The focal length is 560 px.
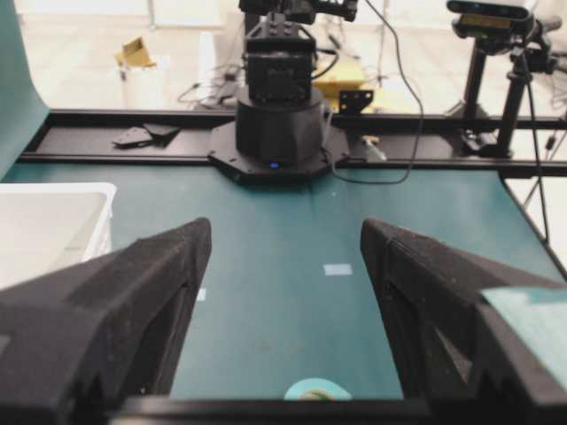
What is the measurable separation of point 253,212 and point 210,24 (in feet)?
12.59

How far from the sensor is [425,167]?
0.81 m

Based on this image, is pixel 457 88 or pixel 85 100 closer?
pixel 85 100

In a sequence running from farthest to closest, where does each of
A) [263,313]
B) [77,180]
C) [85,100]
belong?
[85,100], [77,180], [263,313]

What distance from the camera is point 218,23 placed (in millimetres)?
4271

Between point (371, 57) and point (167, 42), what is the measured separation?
1.50 m

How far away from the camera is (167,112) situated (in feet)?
3.07

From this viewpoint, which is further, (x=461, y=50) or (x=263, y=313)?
(x=461, y=50)

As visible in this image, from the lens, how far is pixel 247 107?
0.77 m

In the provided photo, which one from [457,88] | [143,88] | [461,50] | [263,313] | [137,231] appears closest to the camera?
[263,313]

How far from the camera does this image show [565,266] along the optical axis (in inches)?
24.19

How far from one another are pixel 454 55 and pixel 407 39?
1.524 feet

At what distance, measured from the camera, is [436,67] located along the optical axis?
3.77 m

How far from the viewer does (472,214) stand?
70.6 centimetres

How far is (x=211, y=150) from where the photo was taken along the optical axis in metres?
0.82

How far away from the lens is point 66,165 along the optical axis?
80.6 cm

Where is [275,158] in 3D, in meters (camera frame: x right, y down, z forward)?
(0.004, -0.071, 0.785)

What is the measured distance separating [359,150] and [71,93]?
281.9cm

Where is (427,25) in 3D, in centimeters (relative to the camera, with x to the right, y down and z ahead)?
(122.0, -145.5, 445.1)

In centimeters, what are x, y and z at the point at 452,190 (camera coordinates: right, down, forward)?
(24.0, -2.4, 75.7)

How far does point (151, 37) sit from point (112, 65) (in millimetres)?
595

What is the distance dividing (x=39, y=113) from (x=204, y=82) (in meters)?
2.40
